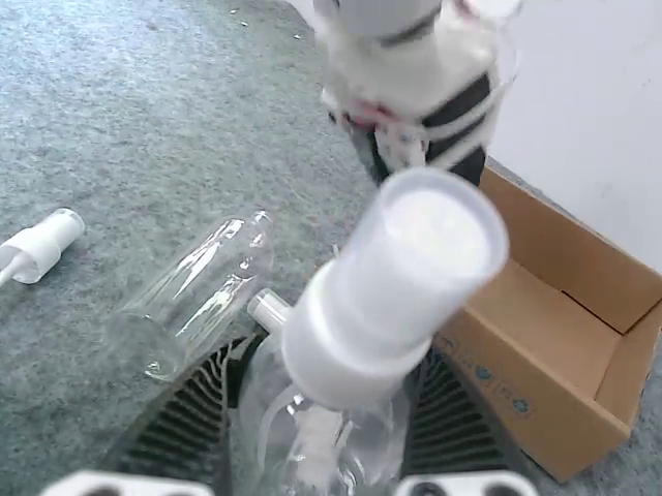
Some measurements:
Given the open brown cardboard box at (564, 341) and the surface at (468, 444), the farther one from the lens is the open brown cardboard box at (564, 341).
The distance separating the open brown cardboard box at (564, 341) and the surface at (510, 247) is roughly 77 mm.
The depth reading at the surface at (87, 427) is 195 mm.
